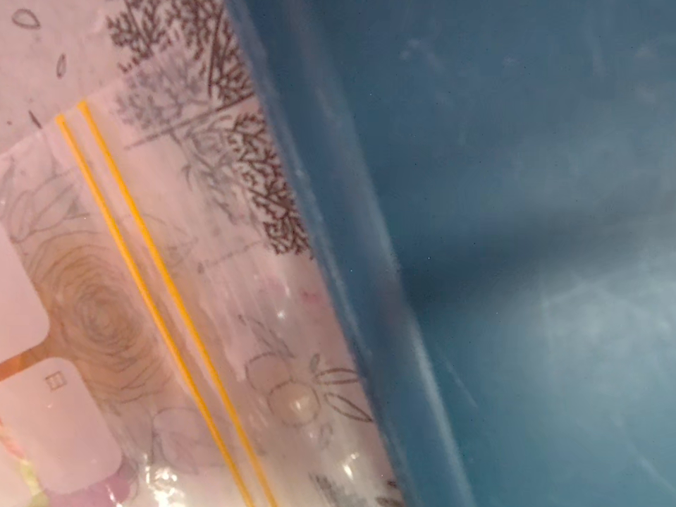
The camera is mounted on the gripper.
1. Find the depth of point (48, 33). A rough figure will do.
~8 cm.
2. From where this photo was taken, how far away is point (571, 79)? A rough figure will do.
~7 cm.
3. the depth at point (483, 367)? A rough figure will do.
~9 cm.
